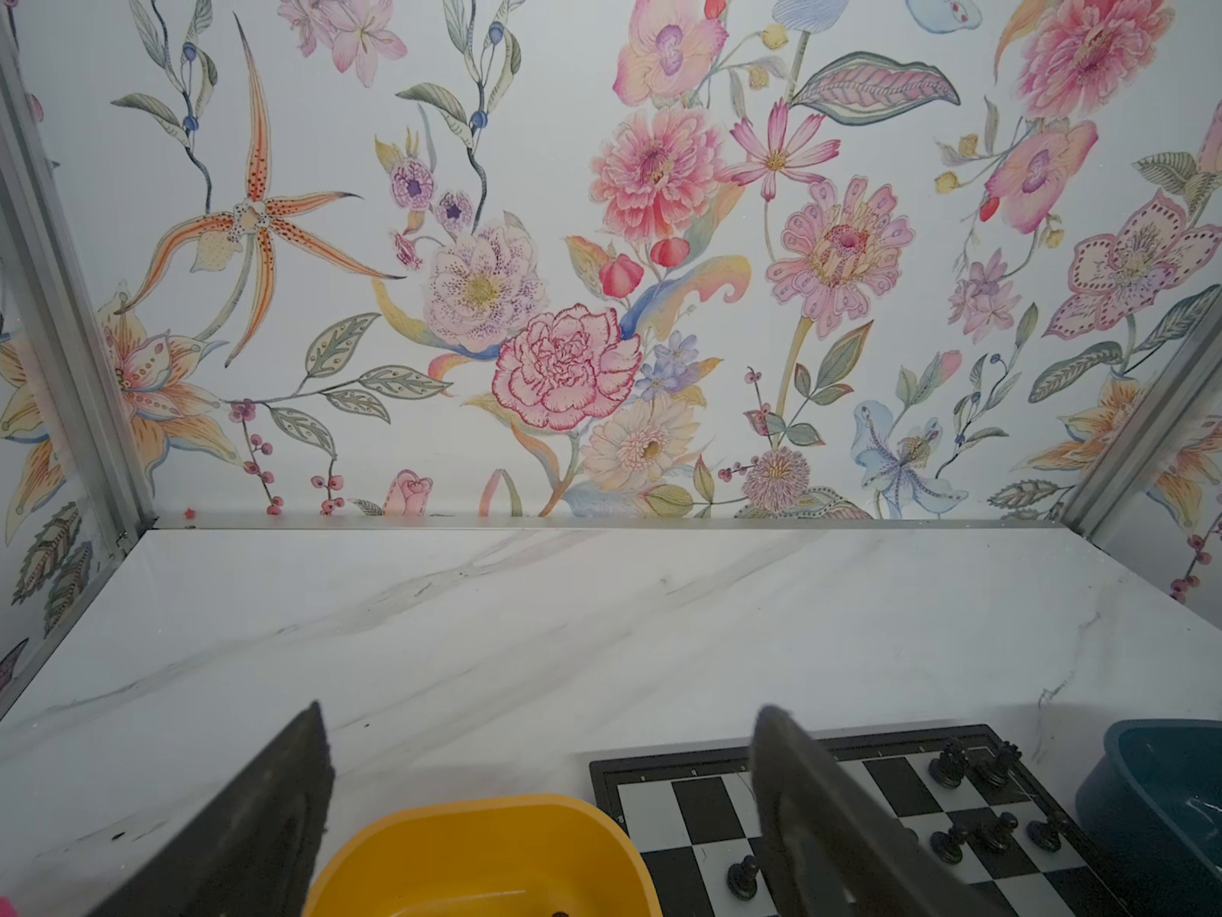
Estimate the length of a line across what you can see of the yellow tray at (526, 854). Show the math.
Real size ≈ 14.7 cm
Edges: (334, 855), (639, 855)
Size in pixels = 639 − 334 = 305 px
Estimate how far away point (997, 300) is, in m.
0.58
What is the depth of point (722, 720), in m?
0.40
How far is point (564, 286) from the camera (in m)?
0.51
